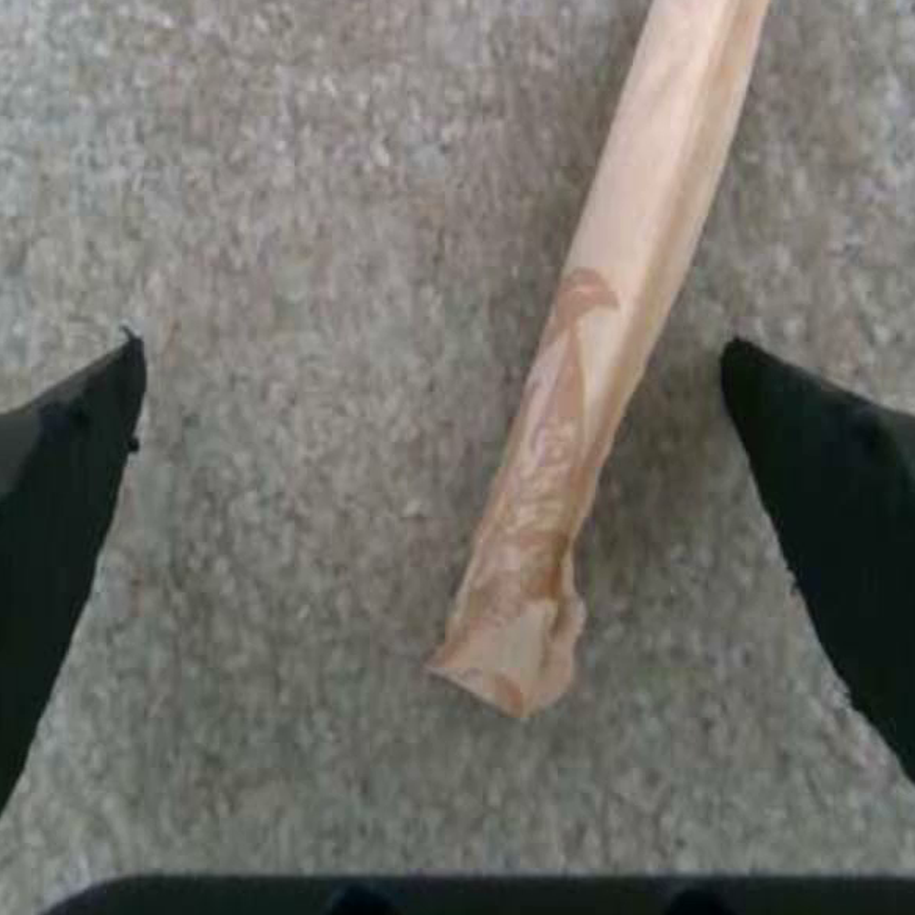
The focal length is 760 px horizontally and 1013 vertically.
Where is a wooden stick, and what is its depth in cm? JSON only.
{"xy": [519, 608], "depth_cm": 10.7}
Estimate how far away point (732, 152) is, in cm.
12.7
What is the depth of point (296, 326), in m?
0.13
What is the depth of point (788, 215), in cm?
12.5
